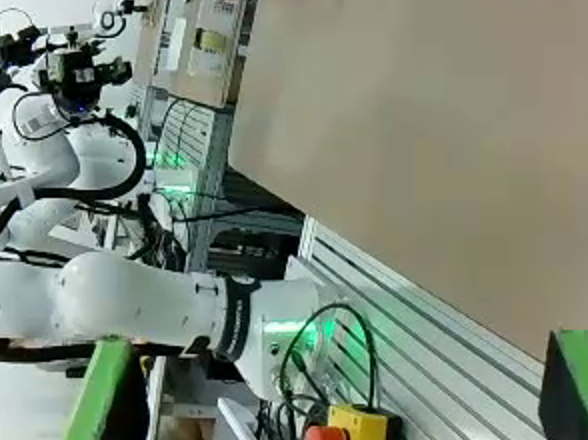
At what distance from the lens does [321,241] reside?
1145mm

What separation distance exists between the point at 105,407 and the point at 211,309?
36.10 inches

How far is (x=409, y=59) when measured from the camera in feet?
2.091

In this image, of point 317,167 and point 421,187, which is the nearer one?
point 421,187

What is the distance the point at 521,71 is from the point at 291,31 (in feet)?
1.856

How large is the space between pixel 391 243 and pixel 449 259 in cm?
9.7

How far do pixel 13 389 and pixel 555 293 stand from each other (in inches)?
182.89

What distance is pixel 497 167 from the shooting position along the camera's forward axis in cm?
49.1

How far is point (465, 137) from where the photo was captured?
0.535 m

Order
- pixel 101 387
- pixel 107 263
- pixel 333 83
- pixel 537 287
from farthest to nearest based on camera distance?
pixel 107 263, pixel 333 83, pixel 537 287, pixel 101 387

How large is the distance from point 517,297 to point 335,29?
48.1 cm

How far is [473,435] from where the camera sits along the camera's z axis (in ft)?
2.286

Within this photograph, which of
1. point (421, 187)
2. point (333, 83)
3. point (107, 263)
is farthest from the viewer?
point (107, 263)

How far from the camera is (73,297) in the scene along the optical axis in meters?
0.949

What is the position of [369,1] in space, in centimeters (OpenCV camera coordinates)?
(7.9, -23.1, 74.0)

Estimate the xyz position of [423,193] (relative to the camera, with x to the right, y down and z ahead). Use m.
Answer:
(0.105, -0.021, 0.586)

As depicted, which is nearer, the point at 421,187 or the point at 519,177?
the point at 519,177

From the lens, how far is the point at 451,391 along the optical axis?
0.749 meters

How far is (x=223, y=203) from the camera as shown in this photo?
215.6cm

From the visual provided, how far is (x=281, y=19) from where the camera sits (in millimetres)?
1043

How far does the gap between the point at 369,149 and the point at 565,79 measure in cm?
28.7

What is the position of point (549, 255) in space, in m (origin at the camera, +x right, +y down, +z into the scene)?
(0.155, 0.023, 0.426)

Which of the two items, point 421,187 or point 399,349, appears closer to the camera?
point 421,187
